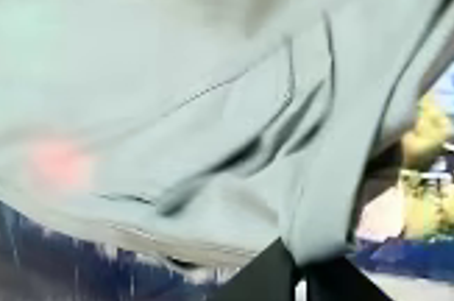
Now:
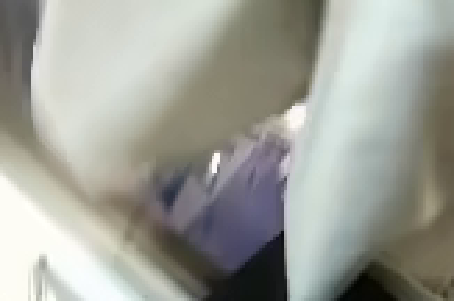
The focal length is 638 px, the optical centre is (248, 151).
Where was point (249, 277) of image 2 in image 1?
on the gripper
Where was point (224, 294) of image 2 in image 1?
on the gripper
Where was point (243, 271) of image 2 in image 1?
on the gripper
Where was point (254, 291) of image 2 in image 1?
on the gripper
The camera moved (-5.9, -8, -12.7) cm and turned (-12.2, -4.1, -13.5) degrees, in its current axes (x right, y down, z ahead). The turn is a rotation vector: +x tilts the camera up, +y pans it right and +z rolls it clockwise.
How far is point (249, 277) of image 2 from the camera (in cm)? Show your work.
In image 1: it moves with the camera, so can't triangulate
Depth ≈ 13.6 cm
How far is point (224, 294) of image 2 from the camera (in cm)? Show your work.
In image 1: it moves with the camera, so can't triangulate
Depth ≈ 12.6 cm
